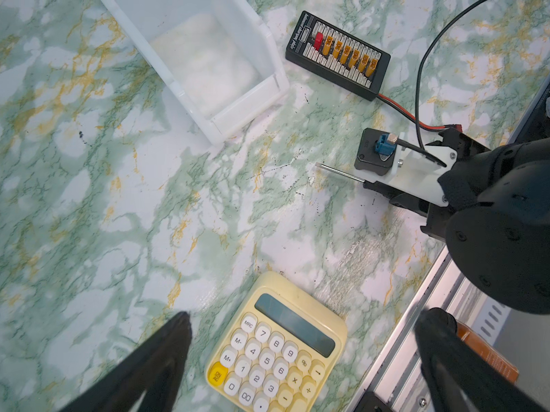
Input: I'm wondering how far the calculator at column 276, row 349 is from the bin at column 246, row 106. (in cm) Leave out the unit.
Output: 26.3
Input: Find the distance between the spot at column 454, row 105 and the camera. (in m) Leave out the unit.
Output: 0.329
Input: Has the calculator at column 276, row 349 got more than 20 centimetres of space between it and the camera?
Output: yep
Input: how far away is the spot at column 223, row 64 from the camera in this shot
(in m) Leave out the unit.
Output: 0.319
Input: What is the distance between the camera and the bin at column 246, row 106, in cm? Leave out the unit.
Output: 27.7
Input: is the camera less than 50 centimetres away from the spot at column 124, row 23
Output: yep
